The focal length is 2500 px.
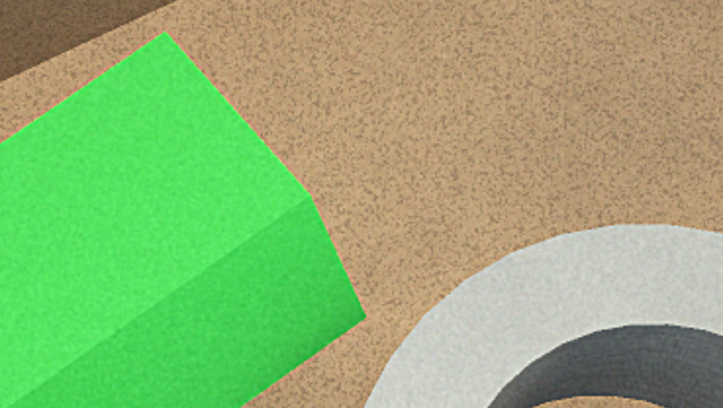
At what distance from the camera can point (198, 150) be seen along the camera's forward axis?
0.441m

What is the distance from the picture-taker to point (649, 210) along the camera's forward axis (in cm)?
55.2

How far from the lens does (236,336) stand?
17.37 inches

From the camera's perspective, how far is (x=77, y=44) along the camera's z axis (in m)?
0.568

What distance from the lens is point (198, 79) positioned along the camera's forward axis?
451mm

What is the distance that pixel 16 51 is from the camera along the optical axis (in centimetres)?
55.6
